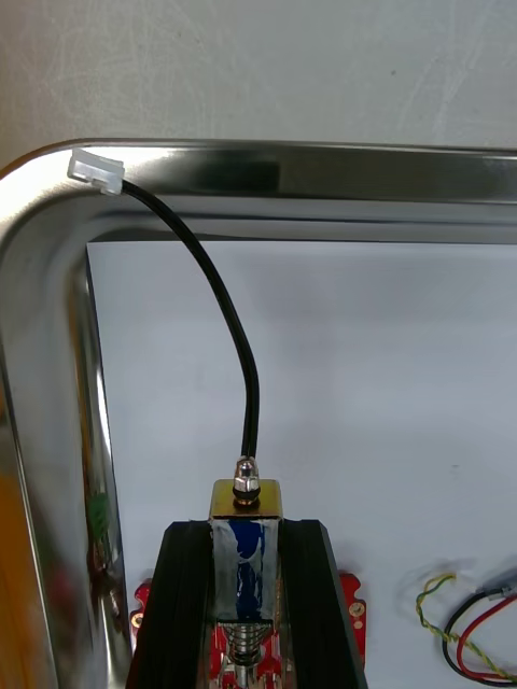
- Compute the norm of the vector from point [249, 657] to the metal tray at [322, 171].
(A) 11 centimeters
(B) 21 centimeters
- A
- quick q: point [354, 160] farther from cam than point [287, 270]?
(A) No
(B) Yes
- A
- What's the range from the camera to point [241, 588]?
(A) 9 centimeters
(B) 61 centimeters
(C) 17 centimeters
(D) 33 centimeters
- A
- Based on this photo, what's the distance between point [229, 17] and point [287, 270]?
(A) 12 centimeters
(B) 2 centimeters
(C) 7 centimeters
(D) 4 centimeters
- C
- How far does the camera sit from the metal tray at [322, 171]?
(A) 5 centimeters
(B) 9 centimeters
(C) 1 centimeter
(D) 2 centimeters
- B
